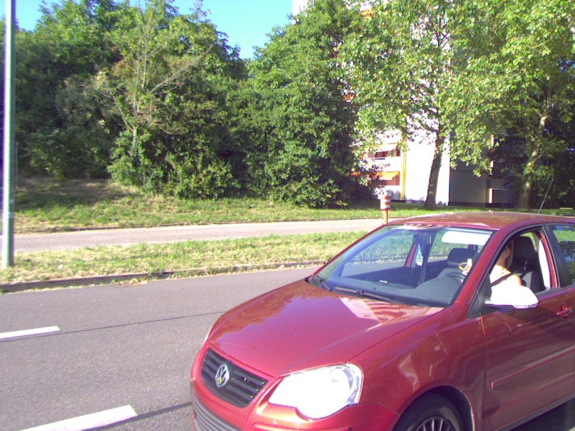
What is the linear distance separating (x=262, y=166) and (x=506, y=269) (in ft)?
59.8

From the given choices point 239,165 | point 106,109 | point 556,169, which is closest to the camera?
point 106,109

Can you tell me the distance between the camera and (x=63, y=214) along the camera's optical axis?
16.9 m

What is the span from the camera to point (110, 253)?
11.1 meters

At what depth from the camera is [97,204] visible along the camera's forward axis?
1812 cm

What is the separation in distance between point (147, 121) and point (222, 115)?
336 cm

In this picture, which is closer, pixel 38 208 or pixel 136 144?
pixel 38 208

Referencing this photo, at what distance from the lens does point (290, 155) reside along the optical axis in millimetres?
21523

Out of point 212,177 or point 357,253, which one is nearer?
point 357,253

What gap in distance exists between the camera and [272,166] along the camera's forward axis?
71.5ft

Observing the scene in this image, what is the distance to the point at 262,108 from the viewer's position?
2308cm

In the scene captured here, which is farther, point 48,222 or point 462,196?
point 462,196

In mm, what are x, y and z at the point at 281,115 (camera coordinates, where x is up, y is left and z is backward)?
(4337, 230, -22212)

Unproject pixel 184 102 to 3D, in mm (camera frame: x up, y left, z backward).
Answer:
(4403, 4091, -20466)

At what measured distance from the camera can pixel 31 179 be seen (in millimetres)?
18941

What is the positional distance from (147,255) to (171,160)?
9.45 metres

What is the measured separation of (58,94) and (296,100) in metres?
9.59

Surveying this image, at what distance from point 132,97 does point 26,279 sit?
12835mm

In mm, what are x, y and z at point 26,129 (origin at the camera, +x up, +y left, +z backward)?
(3115, 9698, -19659)

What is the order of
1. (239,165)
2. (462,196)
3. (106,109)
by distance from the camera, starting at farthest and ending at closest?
(462,196) > (239,165) > (106,109)

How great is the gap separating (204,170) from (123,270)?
11.1 metres

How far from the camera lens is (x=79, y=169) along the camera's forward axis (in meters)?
20.2

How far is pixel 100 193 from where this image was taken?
1897cm
